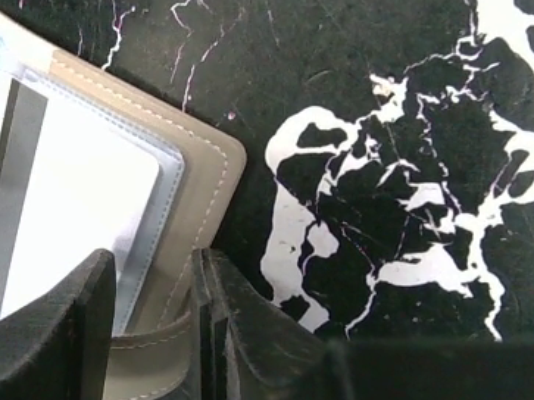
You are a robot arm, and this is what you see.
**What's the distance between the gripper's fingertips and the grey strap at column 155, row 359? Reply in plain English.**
The Euclidean distance from the gripper fingertips to the grey strap at column 155, row 359 is 26 millimeters.

